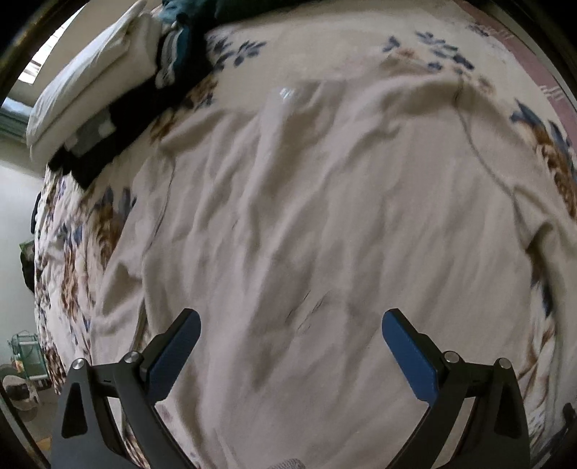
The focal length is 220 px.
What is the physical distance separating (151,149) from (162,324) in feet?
0.65

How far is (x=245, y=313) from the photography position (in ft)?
0.48

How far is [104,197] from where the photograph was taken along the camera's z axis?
0.769ft

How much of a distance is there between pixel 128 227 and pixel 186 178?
101 mm

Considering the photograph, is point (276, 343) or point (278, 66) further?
point (278, 66)

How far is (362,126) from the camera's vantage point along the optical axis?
0.14 metres

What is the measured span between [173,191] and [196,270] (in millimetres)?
82

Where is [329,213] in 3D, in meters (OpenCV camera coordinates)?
(0.025, -0.019, 0.138)

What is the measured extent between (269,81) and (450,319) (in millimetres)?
242

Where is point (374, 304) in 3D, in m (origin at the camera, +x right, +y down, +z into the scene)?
(0.051, 0.037, 0.123)

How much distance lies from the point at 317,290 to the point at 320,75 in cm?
17.8

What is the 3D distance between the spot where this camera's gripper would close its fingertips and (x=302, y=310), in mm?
12

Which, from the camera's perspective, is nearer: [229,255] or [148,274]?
[229,255]

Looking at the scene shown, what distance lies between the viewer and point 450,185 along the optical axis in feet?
0.38

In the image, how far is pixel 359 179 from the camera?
0.440 feet

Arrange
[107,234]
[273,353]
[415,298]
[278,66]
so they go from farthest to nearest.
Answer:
[107,234] > [278,66] > [273,353] > [415,298]

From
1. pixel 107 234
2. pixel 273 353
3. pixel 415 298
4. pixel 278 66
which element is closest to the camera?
pixel 415 298

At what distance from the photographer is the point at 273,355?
0.14 meters

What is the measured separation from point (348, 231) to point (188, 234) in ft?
0.42

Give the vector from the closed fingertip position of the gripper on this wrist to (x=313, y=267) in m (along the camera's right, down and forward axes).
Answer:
(0.015, -0.020, 0.006)

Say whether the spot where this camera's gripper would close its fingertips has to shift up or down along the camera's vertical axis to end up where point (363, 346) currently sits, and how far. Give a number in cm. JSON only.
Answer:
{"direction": "down", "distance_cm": 3.1}

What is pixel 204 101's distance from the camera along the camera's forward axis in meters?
0.19

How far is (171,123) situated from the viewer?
203mm

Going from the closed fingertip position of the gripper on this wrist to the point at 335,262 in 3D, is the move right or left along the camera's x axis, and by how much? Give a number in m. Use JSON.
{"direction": "right", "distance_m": 0.028}

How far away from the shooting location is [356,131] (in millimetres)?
137

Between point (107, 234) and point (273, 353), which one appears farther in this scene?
point (107, 234)

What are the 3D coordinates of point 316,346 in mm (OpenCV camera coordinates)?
(17, 65, 130)
